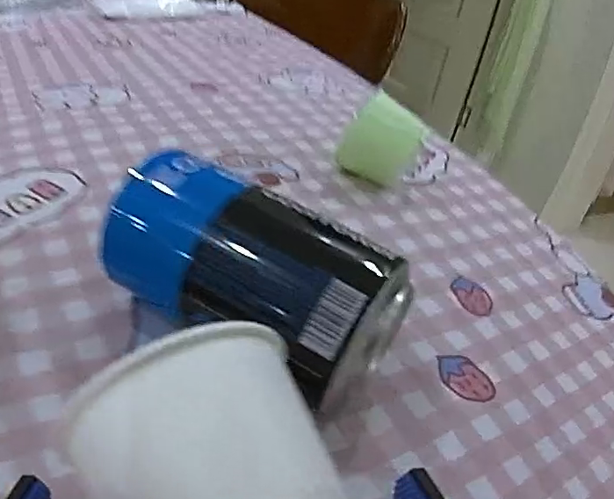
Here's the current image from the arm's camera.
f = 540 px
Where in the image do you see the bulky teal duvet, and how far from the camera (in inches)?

bulky teal duvet not found

What's the as-the-crow-flies distance from the green cup seen at <381, 137> to the surface at <39, 124>? (Unit: inches) A rough figure will do.

10 inches

What's the camera depth reading for the surface at <242, 99>? (Unit: inches) A rough figure will do.

18 inches

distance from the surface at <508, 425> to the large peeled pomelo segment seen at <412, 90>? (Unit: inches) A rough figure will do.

no large peeled pomelo segment in this image

Could you estimate how far the surface at <547, 474> is from the camera? (Unit: inches) A rough figure will do.

8 inches

How distant is the blue-lidded black can seen at <260, 270> from the surface at <14, 285>? (Unit: inches) A rough figure will do.

5 inches

Which sits in front relative to the camera, the surface at <26, 213> or the pink checked tablecloth seen at <522, 437>?

the pink checked tablecloth seen at <522, 437>

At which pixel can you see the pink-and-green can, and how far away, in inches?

pink-and-green can not found

